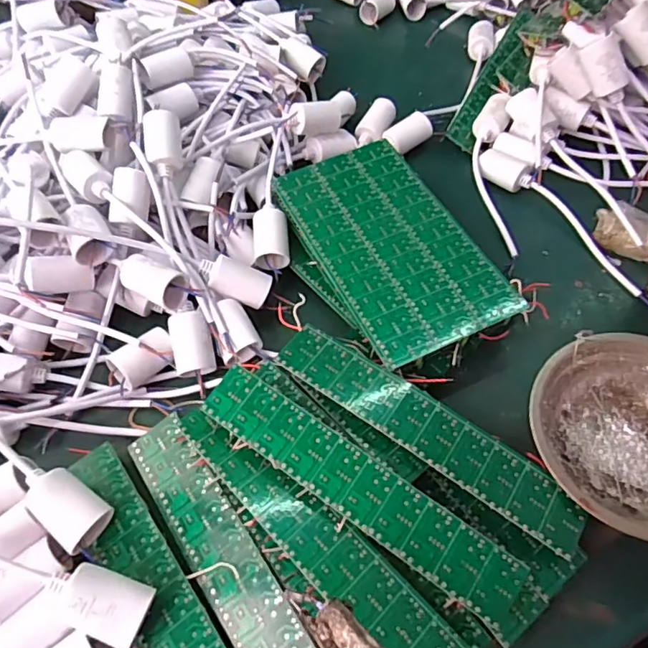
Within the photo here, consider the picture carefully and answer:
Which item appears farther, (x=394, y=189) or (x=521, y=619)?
(x=394, y=189)

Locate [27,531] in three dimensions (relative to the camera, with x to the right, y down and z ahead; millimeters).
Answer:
(-172, 120, 309)

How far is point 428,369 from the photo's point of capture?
378mm

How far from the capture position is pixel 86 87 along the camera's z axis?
0.452 meters

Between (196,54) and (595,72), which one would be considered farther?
(196,54)

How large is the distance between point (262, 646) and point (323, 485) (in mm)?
89

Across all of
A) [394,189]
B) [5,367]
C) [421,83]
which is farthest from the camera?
[421,83]

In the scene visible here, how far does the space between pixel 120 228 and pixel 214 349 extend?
121 mm

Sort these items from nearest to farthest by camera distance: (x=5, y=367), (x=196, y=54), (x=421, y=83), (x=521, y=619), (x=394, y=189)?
(x=521, y=619) → (x=5, y=367) → (x=394, y=189) → (x=196, y=54) → (x=421, y=83)

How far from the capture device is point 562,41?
46.7cm

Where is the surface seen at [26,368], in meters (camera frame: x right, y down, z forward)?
(-0.208, 0.031, 0.372)

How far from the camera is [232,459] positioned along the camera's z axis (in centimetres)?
32.6

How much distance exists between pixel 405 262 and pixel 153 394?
20.7 cm

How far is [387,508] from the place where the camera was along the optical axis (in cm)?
30.0

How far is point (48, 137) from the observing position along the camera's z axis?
426 millimetres

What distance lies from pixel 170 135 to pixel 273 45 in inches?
8.50

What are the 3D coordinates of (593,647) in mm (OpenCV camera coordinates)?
(147, 177, 291)

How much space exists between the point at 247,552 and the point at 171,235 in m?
0.230

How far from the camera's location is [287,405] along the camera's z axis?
0.324 meters

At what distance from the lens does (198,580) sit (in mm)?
311

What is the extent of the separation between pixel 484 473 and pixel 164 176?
12.42 inches

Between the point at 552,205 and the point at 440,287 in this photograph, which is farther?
the point at 552,205

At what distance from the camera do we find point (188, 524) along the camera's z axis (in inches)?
12.80
